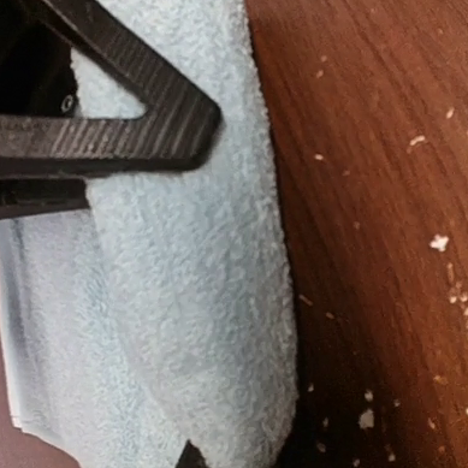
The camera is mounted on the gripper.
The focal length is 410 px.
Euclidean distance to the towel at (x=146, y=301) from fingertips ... 2 inches
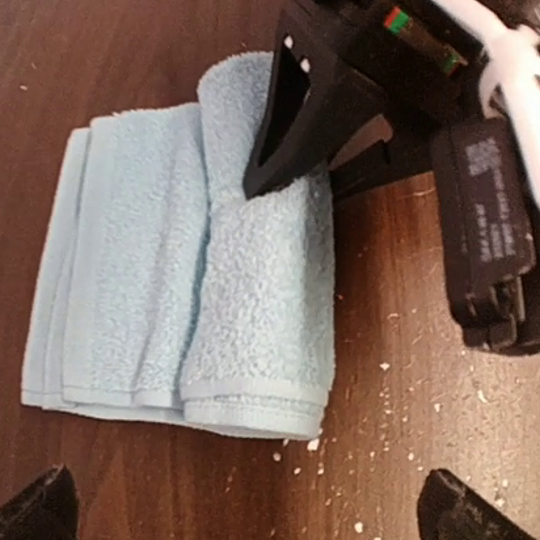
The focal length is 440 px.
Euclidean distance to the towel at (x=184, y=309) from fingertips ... 4 inches
